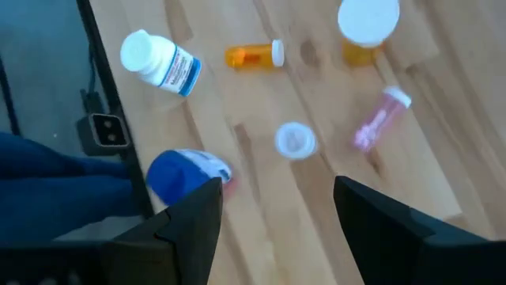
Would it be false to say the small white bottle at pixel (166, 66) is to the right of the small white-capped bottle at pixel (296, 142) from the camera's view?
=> Yes
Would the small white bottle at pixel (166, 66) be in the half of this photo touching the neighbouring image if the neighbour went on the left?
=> Yes
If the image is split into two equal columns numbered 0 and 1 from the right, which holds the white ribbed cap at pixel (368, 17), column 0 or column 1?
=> Column 0
